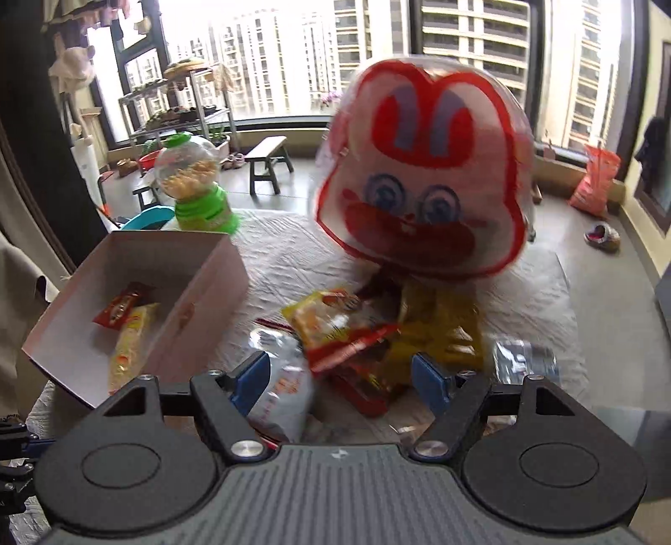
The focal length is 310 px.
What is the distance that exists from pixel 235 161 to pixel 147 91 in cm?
98.4

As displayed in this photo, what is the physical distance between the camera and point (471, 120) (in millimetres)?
197

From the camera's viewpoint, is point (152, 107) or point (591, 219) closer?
point (591, 219)

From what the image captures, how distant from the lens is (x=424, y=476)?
0.046 m

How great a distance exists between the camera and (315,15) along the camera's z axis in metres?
1.431

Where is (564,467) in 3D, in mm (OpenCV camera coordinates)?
(43, 36, 41)

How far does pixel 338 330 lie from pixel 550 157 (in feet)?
5.988

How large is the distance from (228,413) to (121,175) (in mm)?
3351

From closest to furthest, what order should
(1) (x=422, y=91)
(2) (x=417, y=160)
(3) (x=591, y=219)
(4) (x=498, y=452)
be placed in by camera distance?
(4) (x=498, y=452) < (1) (x=422, y=91) < (2) (x=417, y=160) < (3) (x=591, y=219)

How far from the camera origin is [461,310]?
0.236m

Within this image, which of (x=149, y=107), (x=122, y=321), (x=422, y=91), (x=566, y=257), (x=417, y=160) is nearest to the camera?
(x=422, y=91)

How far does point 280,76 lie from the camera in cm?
181.0

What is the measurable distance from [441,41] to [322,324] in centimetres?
181.6

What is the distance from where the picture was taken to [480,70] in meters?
0.178

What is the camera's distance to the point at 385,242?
284 millimetres

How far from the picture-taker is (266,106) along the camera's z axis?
1.997 metres

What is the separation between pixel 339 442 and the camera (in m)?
0.200

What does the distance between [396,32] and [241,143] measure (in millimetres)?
1326

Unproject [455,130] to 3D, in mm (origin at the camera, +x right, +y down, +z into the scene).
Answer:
(87, -116, 204)

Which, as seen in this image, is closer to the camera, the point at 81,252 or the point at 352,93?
the point at 352,93

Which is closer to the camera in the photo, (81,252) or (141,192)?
(81,252)

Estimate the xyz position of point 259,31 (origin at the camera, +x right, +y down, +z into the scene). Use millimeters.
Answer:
(-555, -1740, 1583)

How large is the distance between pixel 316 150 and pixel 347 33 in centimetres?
82.3
